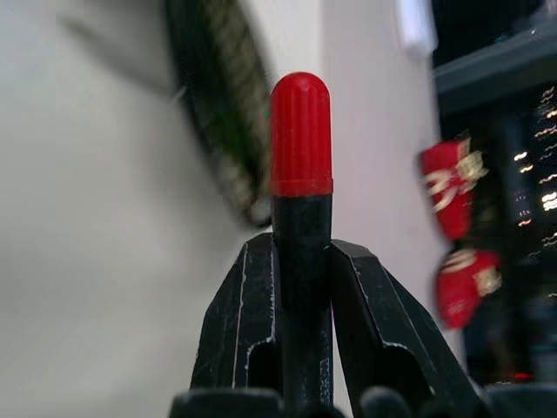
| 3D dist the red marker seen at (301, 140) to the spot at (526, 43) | 1101 mm |
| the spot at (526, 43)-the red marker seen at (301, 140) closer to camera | the red marker seen at (301, 140) |
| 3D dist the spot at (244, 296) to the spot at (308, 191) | 33 mm |
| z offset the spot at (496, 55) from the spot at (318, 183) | 812 mm |
